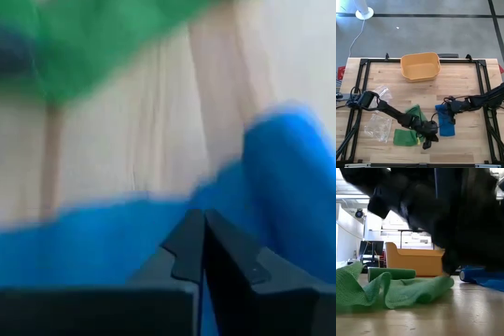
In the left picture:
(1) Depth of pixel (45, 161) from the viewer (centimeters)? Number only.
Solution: 16.5
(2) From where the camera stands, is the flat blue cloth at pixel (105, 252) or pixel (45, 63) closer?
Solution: flat blue cloth at pixel (105, 252)
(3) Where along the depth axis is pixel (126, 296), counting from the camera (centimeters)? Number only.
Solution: 3.5
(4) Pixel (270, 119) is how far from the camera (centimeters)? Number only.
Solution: 14.7
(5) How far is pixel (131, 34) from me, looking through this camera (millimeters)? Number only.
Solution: 187
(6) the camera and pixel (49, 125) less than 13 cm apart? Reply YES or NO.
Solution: NO
